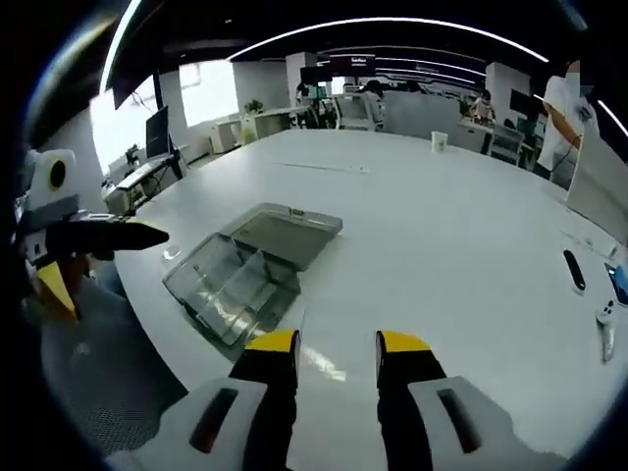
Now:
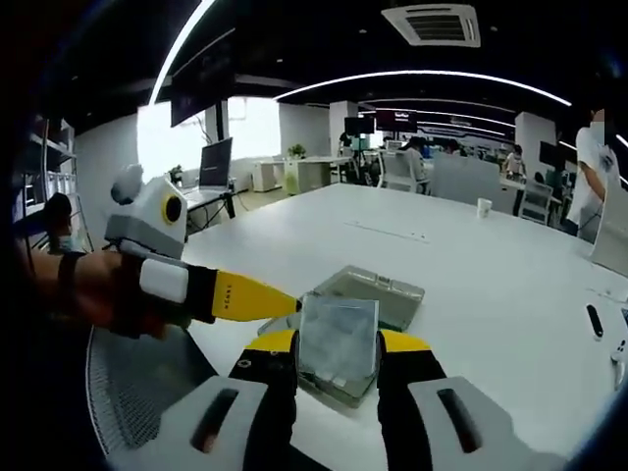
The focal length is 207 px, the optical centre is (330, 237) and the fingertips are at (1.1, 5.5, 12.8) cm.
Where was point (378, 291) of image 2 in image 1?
[291, 226]
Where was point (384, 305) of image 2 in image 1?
[292, 239]
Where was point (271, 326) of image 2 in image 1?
[178, 272]
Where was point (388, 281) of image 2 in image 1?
[302, 213]
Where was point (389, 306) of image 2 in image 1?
[298, 240]
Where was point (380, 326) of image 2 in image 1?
[274, 261]
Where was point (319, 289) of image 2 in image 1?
[227, 230]
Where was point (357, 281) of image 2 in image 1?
[273, 217]
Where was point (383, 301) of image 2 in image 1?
[292, 235]
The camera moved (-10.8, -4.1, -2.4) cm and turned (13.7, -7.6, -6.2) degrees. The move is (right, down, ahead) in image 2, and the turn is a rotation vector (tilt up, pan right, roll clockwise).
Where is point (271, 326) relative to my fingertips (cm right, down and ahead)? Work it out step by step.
Same point in image 1: (178, 272)
Lens distortion: too large to triangulate
Depth by eye ≈ 26.6 cm
Right of the camera ≈ -8.5 cm
Down from the camera ≈ 12.7 cm
Offset = (right, down, depth) − fingertips = (-8.5, 12.7, 26.6) − (1.1, 5.5, 12.8) = (-9.6, 7.2, 13.8) cm
Is that point where the fingertips would close? no
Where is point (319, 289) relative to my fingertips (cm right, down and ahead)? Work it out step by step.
Same point in image 1: (227, 230)
Lens distortion: too large to triangulate
Depth by eye ≈ 34.6 cm
Right of the camera ≈ -1.9 cm
Down from the camera ≈ 9.1 cm
Offset = (right, down, depth) − fingertips = (-1.9, 9.1, 34.6) − (1.1, 5.5, 12.8) = (-3.0, 3.6, 21.8) cm
Is that point where the fingertips would close? no
